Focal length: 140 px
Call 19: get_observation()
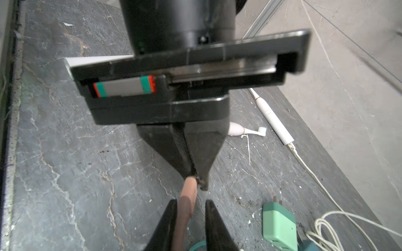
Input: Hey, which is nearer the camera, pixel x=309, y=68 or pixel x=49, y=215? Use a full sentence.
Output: Pixel x=309, y=68 and pixel x=49, y=215 differ in depth, and the closer of them is pixel x=49, y=215.
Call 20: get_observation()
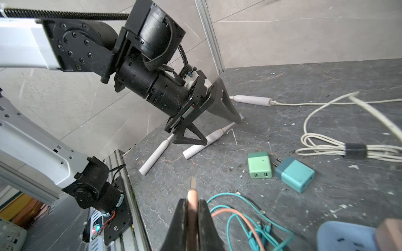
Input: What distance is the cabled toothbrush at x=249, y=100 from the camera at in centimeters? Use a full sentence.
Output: From the lens, the cabled toothbrush at x=249, y=100 is about 46.9 centimeters away.
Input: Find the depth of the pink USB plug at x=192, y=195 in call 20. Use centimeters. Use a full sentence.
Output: The picture puts the pink USB plug at x=192, y=195 in call 20 at a depth of 9.2 centimeters.
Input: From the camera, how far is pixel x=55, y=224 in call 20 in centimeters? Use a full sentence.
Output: Pixel x=55, y=224 in call 20 appears at a camera distance of 46.7 centimeters.
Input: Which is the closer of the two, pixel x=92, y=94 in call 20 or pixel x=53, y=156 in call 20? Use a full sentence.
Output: In the comparison between pixel x=92, y=94 in call 20 and pixel x=53, y=156 in call 20, the closer to the camera is pixel x=53, y=156 in call 20.
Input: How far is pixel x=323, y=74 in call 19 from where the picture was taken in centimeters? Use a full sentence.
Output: Looking through the camera, pixel x=323, y=74 in call 19 is about 49.2 centimeters away.
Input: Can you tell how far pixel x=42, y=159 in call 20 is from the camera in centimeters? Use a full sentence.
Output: Seen from the camera, pixel x=42, y=159 in call 20 lies at a depth of 28.4 centimeters.
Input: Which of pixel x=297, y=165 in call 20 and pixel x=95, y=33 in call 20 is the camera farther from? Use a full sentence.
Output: Between pixel x=95, y=33 in call 20 and pixel x=297, y=165 in call 20, the one that lies farther from the camera is pixel x=297, y=165 in call 20.
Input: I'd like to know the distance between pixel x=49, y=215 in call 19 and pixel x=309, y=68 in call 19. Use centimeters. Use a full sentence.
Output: A straight line from pixel x=49, y=215 in call 19 to pixel x=309, y=68 in call 19 would be 73.3 centimeters long.
